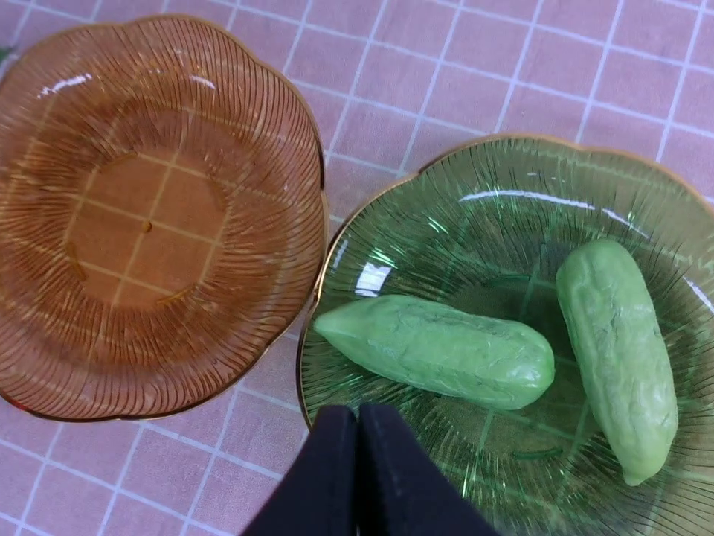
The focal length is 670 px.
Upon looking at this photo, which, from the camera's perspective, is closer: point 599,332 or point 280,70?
point 599,332

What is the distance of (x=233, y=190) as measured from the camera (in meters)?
0.43

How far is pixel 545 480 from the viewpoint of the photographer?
0.38 m

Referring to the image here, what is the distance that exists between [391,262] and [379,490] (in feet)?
1.05

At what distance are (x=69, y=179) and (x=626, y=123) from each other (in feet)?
1.18

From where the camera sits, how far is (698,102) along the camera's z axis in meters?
0.43

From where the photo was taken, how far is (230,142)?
43.1 centimetres

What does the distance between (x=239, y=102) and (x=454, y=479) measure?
0.26m

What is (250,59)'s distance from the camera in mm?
416

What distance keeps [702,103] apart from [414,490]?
424 mm

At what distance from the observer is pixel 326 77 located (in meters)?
0.45

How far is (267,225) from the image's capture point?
0.42 meters

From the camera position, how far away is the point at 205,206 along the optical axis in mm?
432

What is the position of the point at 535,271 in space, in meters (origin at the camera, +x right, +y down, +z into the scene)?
(0.107, 0.002, 0.409)

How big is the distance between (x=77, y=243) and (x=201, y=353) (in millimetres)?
114

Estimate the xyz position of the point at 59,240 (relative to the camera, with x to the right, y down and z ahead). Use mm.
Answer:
(-193, -18, 434)

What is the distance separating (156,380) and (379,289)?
0.474 ft

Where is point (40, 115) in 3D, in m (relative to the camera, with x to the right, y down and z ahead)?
(-0.209, -0.101, 0.442)

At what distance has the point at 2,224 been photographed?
43.6 centimetres
